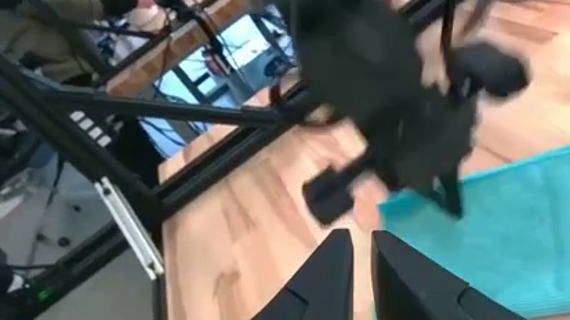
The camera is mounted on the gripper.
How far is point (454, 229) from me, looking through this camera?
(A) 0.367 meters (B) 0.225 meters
A
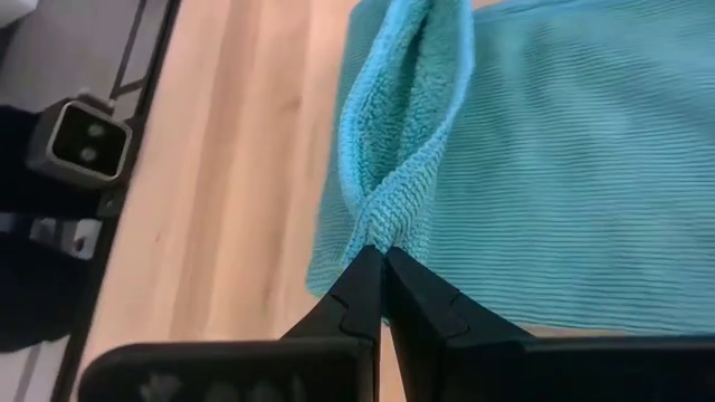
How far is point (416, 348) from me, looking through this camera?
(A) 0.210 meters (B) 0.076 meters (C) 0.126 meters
B
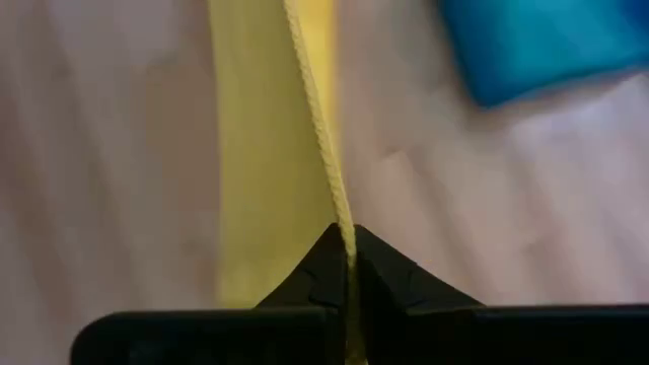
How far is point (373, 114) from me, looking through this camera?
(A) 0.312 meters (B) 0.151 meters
A
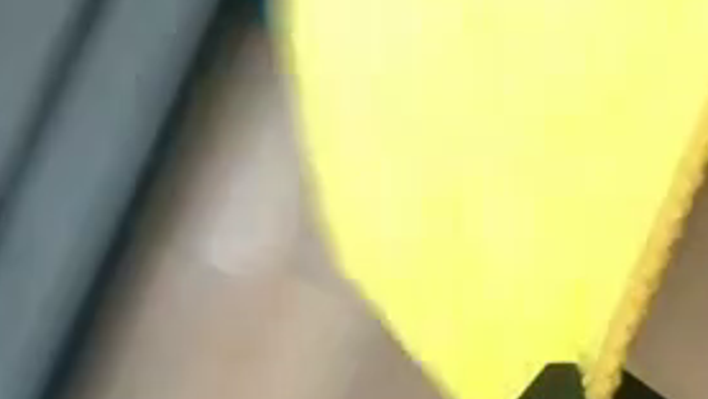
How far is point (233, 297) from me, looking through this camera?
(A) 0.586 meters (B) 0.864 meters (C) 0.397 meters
C
